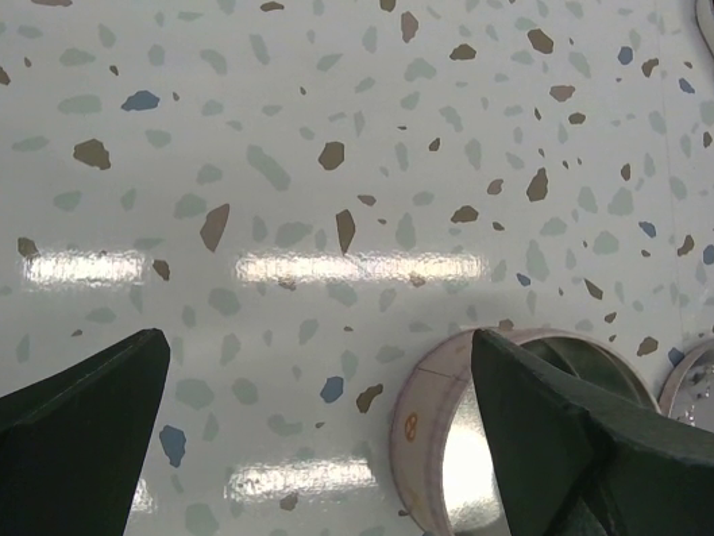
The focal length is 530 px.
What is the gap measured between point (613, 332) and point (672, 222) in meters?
0.096

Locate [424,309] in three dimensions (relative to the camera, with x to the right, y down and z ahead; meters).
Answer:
(0.040, 0.025, 0.318)

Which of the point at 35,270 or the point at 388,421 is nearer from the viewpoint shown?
the point at 35,270

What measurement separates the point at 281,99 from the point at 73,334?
170 millimetres

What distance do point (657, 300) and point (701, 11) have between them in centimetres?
22.3

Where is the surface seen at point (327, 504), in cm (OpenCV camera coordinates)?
(-1.7, 13.0, 29.3)

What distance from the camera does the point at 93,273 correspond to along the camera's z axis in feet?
0.879

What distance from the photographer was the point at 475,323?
327 millimetres

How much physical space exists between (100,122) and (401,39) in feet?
0.609

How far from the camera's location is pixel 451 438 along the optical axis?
317mm

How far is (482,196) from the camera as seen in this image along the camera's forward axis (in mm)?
335

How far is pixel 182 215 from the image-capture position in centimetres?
28.3

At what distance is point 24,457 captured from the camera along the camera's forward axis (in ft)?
0.266

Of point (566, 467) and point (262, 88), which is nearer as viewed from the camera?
point (566, 467)

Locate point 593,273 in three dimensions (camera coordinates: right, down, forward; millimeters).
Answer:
(158, 4, 354)

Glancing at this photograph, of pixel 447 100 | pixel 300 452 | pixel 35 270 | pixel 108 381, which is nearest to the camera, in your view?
pixel 108 381

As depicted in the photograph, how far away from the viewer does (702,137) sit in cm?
39.1

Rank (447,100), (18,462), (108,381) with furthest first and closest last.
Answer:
1. (447,100)
2. (108,381)
3. (18,462)

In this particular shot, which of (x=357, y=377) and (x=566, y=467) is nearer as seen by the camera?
(x=566, y=467)

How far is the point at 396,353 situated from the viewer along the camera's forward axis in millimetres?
311

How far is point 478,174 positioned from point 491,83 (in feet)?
0.210

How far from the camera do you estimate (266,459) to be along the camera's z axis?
285 mm

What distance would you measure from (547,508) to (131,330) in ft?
0.758
